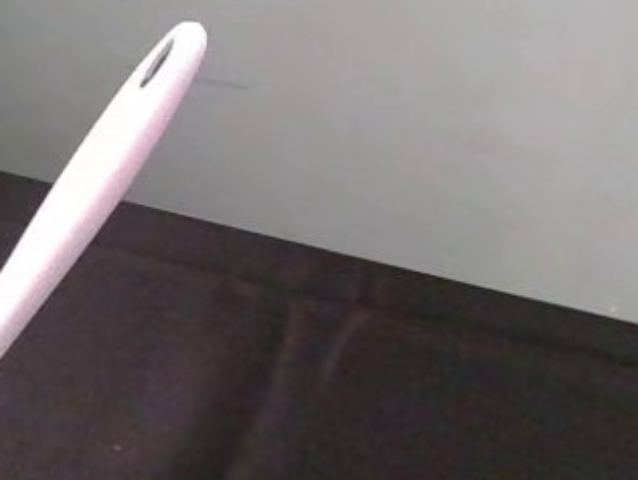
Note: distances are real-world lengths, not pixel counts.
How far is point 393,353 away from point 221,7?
429 mm

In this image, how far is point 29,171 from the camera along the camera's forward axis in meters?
0.825

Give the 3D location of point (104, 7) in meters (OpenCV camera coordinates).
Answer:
(-0.195, -0.212, 0.706)

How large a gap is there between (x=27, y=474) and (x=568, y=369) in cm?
22.1

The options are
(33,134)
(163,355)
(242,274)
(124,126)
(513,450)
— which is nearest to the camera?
(124,126)

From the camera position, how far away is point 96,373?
323 mm

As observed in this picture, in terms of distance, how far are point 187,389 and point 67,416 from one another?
48mm

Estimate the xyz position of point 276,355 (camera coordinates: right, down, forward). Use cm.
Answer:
(-1.8, 4.9, 34.0)

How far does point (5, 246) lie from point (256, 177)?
38.9cm

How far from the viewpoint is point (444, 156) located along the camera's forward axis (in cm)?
69.3

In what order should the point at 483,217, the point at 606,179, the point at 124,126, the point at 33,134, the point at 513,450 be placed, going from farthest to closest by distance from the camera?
1. the point at 33,134
2. the point at 483,217
3. the point at 606,179
4. the point at 513,450
5. the point at 124,126

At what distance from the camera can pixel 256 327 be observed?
353 mm

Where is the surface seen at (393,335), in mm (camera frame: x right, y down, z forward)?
(32, 42, 355)

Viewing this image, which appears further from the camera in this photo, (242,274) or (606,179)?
(606,179)

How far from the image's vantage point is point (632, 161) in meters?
0.650

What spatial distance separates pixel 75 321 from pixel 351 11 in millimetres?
400

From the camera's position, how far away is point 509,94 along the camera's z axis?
0.649 metres

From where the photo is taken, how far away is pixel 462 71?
650mm

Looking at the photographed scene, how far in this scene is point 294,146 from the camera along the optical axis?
0.726 meters

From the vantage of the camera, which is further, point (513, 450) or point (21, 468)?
point (513, 450)

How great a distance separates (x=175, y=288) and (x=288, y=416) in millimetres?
90

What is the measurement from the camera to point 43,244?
0.530 ft

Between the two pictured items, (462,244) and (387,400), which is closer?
(387,400)
